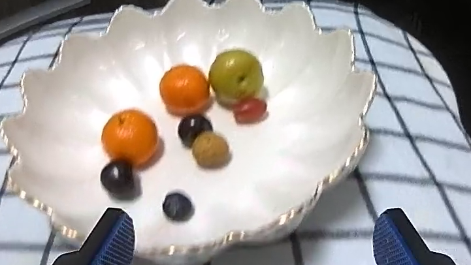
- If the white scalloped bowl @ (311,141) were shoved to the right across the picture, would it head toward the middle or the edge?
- The edge.
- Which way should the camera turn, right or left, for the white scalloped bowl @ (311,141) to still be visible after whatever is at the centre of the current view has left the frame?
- Right.
